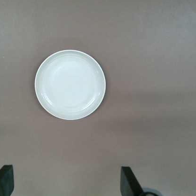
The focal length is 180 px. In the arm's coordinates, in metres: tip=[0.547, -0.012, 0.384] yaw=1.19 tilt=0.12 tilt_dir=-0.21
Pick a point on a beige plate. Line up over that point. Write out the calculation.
Beige plate: pixel (70, 84)
Where the gripper would land: (72, 94)
Offset right in the picture: about -0.007 m
Offset up in the picture: about 0.028 m
Picture right, in the arm's axes = (cos(yaw), sin(yaw)) = (cos(1.19), sin(1.19)) = (0.372, 0.928)
Picture up, in the arm's axes = (-sin(yaw), cos(yaw)) = (-0.928, 0.372)
Move = offset right * picture right + offset up * picture up = -0.007 * (0.372, 0.928) + 0.028 * (-0.928, 0.372) = (-0.029, 0.004) m
Goal = tip + move = (0.547, -0.012) + (-0.029, 0.004) = (0.518, -0.008) m
Length of the move = sqrt((-0.029)^2 + 0.004^2) = 0.029 m
Already lined up (within 0.02 m)? 0.029 >= 0.02, so no
